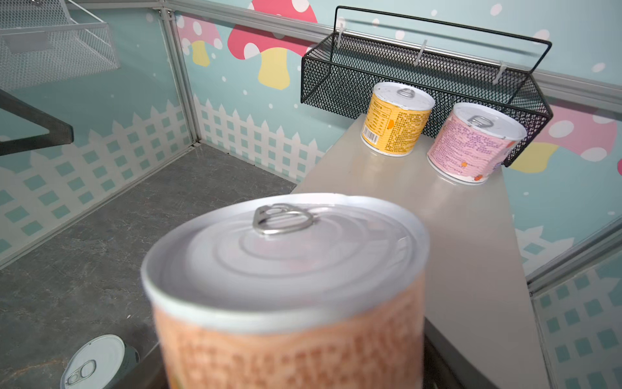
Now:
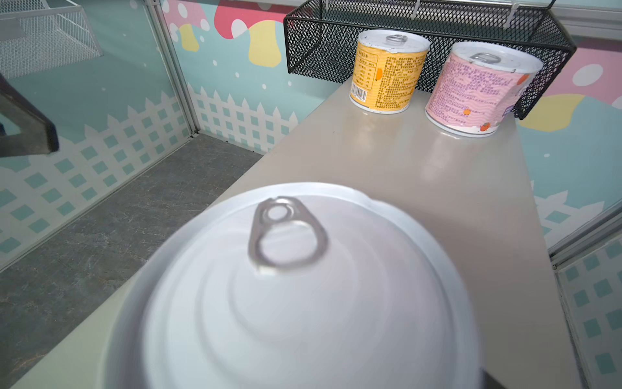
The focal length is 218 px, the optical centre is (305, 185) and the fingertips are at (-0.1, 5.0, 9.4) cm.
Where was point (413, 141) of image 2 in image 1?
[417, 185]
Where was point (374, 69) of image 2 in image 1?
[387, 120]
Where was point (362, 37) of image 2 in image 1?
[376, 89]
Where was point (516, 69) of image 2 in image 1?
[506, 136]
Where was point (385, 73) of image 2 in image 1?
[396, 124]
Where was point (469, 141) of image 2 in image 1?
[464, 188]
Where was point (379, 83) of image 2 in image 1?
[390, 131]
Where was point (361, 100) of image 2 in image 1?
[373, 142]
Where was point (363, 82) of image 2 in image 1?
[376, 128]
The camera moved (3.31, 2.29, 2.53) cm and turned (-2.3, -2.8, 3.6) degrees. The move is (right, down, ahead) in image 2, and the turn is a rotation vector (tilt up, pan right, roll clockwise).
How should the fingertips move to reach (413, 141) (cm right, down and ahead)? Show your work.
In image 1: (417, 185)
Lens distortion: small, but non-square pixels can throw off triangulation
Estimated depth ≈ 21.7 cm
Right of the camera ≈ 10.7 cm
Down from the camera ≈ -4.1 cm
From the fingertips = (right, down, depth) − fingertips = (10.7, -4.1, 21.7) − (-0.1, 5.0, 9.4) = (10.8, -9.1, 12.3) cm
Is that point where the fingertips would close? no
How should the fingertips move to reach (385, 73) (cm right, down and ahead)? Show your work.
In image 1: (396, 124)
Lens distortion: small, but non-square pixels can throw off triangulation
Estimated depth ≈ 22.4 cm
Right of the camera ≈ 8.2 cm
Down from the camera ≈ -10.8 cm
From the fingertips = (right, down, depth) − fingertips = (8.2, -10.8, 22.4) − (-0.1, 5.0, 9.4) = (8.3, -15.8, 13.0) cm
Is that point where the fingertips would close? no
